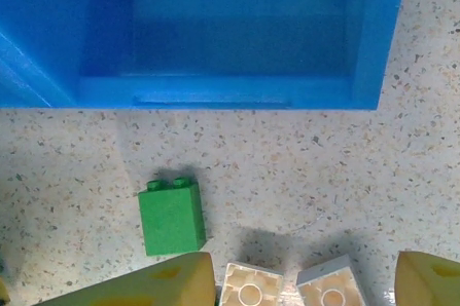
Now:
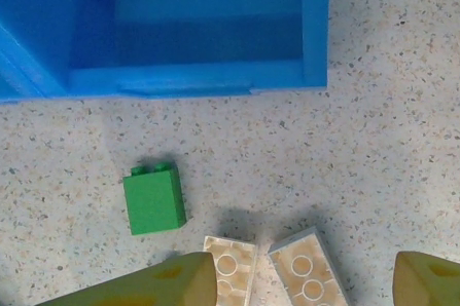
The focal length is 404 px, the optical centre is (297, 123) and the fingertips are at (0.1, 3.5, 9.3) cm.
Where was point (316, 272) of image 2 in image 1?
out of view
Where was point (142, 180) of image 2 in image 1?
[159, 195]
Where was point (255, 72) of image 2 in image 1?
[294, 89]
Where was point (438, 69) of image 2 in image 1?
out of view
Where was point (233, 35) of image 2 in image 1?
[265, 39]
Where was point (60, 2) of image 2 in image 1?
[69, 0]
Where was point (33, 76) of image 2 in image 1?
[37, 85]
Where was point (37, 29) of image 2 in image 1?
[42, 33]
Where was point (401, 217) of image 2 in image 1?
[444, 248]
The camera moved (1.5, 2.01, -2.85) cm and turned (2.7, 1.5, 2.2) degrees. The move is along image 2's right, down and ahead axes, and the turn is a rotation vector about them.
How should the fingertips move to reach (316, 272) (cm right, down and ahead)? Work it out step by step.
Match in image 1: out of view, so can't triangulate
Depth by eye ≈ 24.2 cm
Right of the camera = (x - centre x) * depth / focal length = (316 - 297) * 24.2 / 404 = 1.1 cm
Down from the camera = (y - centre y) * depth / focal length = (272 - 123) * 24.2 / 404 = 8.9 cm
From the fingertips = (right, down, depth) - fingertips = (1.1, 8.9, 24.2) - (0.1, 3.5, 9.3) = (1.0, 5.4, 14.9) cm
Between the fingers? no
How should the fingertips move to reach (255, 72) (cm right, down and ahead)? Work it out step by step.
Match in image 1: (294, 89)
Lens distortion: small
With the camera's turn undone = (294, 89) rotated by (-2.7, -1.5, -2.2) degrees = (283, 108)
Parallax in y = 108 - 72 = 36 px
Pixels from centre = 108 - 123 = -15 px
Depth = (focal length * move down - pixels from centre * move ahead) / parallax = (404 * 2.01 - (-15) * (-2.85)) / 36 = (812.04 - 42.75) / 36 = 769.29 / 36 = 21.4 cm
Right of the camera = (x - centre x) * depth / focal length = (255 - 297) * 21.4 / 404 = -2.2 cm
Down from the camera = (y - centre y) * depth / focal length = (72 - 123) * 21.4 / 404 = -2.7 cm
From the fingertips = (right, down, depth) - fingertips = (-2.2, -2.7, 21.4) - (0.1, 3.5, 9.3) = (-2.3, -6.2, 12.1) cm
Between the fingers? no
